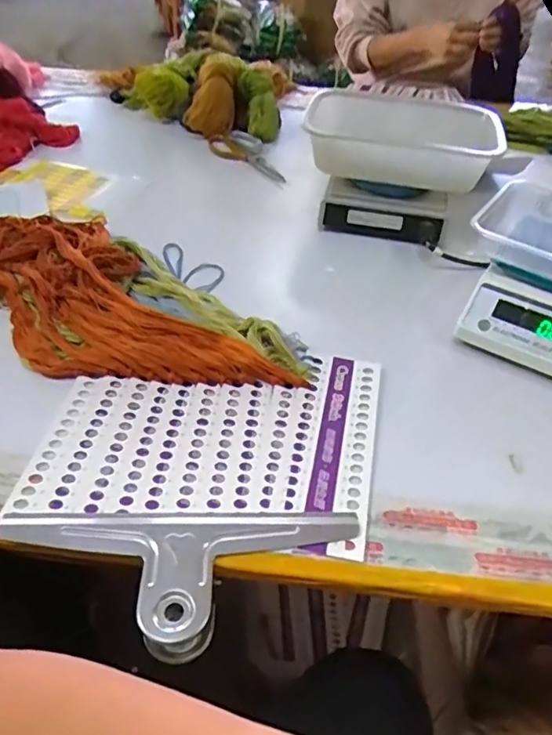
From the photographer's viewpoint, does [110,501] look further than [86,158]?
No

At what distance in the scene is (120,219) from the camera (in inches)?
35.52

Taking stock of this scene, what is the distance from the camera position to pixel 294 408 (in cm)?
57.4

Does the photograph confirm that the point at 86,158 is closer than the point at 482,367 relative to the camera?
No

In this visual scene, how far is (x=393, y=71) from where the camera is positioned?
52.06 inches

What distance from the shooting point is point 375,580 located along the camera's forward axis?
452mm

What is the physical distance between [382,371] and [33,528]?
0.38 metres

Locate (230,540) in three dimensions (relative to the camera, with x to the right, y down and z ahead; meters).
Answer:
(-0.037, 0.143, 0.460)

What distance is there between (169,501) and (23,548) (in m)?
0.12

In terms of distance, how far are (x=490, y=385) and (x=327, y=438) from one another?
206mm

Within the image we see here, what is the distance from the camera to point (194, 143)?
102.9 centimetres

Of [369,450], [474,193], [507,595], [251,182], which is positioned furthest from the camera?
[251,182]

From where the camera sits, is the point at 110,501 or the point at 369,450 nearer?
the point at 110,501

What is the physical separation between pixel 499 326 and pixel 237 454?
0.34 meters

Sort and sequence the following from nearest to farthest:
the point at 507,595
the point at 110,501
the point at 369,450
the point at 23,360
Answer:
the point at 507,595
the point at 110,501
the point at 369,450
the point at 23,360

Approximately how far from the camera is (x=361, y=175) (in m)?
0.79

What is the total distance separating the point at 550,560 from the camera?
468 millimetres

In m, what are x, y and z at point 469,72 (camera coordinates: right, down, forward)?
(0.428, -0.653, 1.234)

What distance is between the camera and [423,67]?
128.0cm

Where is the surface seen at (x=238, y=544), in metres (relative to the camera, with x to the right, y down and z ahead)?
(-0.031, 0.146, 0.460)

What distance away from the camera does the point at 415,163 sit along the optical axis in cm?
77.0

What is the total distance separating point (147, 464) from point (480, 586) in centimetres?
30.4

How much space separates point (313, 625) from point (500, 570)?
51.0 cm
